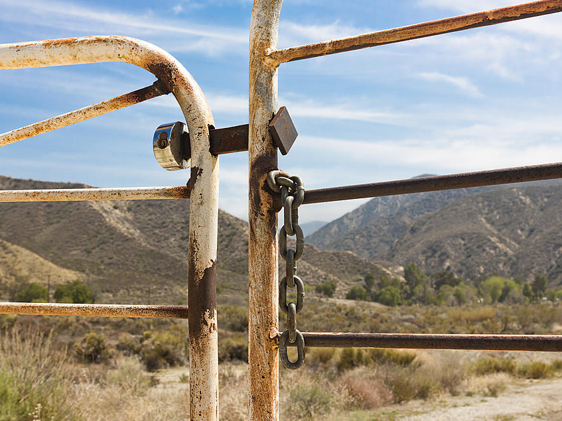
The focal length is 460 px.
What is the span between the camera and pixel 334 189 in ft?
3.58

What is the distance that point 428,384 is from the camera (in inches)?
327

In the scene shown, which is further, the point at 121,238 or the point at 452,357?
the point at 121,238

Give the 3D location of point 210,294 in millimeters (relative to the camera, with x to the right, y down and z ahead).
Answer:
(-172, 205, 1119)

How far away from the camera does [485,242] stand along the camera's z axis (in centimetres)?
5110

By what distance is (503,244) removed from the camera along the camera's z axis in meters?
50.7

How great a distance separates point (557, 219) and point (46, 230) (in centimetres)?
5294

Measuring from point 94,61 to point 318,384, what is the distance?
23.1 feet

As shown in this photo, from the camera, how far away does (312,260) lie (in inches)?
1812

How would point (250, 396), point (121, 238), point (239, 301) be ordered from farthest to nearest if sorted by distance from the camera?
point (121, 238) → point (239, 301) → point (250, 396)

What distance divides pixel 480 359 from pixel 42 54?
11.3m

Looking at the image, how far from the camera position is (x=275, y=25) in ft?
3.81

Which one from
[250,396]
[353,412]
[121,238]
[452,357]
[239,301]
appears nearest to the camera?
[250,396]

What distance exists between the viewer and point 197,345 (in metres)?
1.11

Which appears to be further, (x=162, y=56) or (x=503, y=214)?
(x=503, y=214)

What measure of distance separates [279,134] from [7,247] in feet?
144

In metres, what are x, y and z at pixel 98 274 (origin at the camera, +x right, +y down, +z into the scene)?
(-15.38, 5.42, 38.53)

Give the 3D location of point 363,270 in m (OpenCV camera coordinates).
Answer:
(8.19, 5.96, 46.09)

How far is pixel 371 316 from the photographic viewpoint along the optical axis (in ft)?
70.5

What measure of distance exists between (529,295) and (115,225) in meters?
37.1

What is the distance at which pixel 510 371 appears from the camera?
32.8 feet

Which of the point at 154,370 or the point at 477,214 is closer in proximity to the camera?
the point at 154,370

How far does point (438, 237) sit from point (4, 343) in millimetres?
56355
